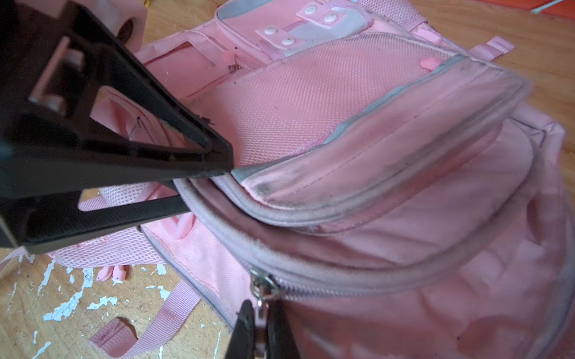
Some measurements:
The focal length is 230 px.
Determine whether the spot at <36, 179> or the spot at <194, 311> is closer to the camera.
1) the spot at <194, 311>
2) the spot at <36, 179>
2) the spot at <36, 179>

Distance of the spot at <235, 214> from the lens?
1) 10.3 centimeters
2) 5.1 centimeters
1) 10.3 centimeters

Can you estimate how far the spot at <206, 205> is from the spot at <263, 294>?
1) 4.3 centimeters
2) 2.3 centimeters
1) 4.3 centimeters

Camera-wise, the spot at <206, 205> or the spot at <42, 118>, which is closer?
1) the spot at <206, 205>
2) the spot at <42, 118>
2) the spot at <42, 118>

